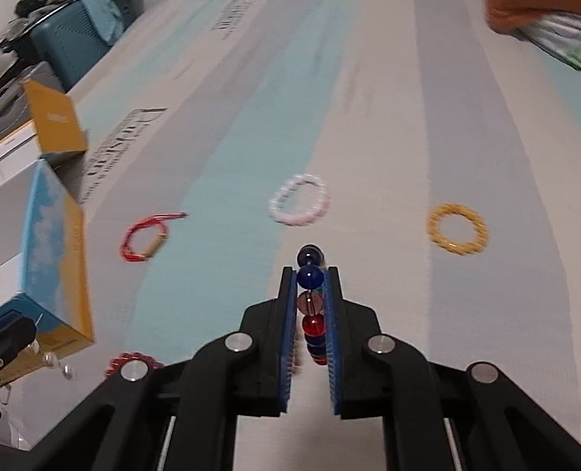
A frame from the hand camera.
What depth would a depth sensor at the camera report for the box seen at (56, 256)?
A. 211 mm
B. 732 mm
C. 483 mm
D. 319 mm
D.

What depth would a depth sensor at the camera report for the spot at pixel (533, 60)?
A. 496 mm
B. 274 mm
A.

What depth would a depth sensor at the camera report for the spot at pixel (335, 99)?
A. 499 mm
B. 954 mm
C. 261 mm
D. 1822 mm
A.

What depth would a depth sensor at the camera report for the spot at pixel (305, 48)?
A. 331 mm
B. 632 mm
B.

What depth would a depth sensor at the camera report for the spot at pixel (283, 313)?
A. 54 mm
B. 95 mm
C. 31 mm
B.

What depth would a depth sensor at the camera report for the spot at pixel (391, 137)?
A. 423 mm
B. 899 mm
A.

